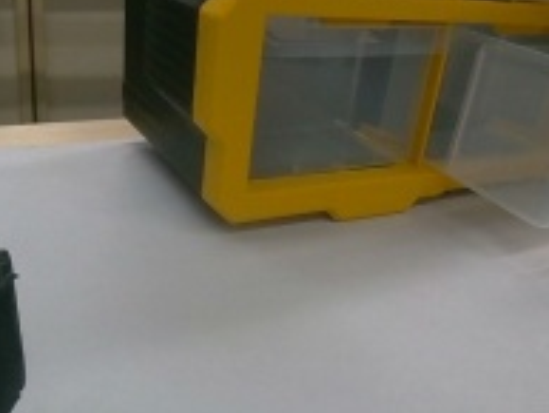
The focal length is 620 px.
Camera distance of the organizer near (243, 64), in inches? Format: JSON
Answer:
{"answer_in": 10.9}
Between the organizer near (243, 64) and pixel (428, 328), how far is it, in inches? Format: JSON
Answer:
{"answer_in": 5.5}
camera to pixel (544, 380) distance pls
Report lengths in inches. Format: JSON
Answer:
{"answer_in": 9.6}
